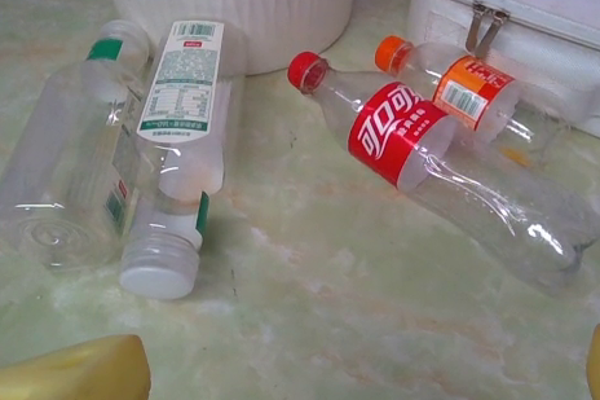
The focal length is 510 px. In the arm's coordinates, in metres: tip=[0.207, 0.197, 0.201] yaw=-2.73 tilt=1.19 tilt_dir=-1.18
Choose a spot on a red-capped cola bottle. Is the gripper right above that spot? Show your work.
Red-capped cola bottle: at (445, 163)
Where the gripper would land: below the picture
Error right in the picture ~ 0.059 m
Error up in the picture ~ 0.176 m
Picture right, in the arm's axes = (cos(yaw), sin(yaw)) = (cos(-2.73), sin(-2.73)) = (-0.916, -0.400)
Picture up, in the arm's axes = (-sin(yaw), cos(yaw)) = (0.400, -0.916)
Move = error right * picture right + error up * picture up = 0.059 * (-0.916, -0.400) + 0.176 * (0.400, -0.916) = (0.016, -0.185) m
Target = tip + move = (0.207, 0.197) + (0.016, -0.185) = (0.223, 0.012) m
Distance to move = sqrt(0.016**2 + (-0.185)**2) = 0.186 m
Lined up (within 0.02 m)? 0.186 >= 0.02, so no
